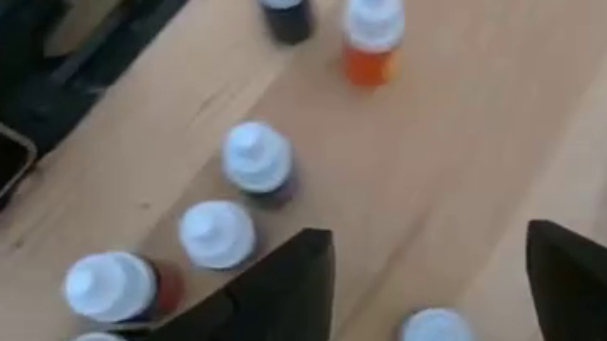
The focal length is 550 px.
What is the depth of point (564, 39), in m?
0.202
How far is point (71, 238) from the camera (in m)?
0.171
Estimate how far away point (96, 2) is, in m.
0.188
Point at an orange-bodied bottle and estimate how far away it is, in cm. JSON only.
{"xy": [375, 2], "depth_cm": 15.8}
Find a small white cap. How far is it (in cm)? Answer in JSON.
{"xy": [435, 330], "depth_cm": 13.0}
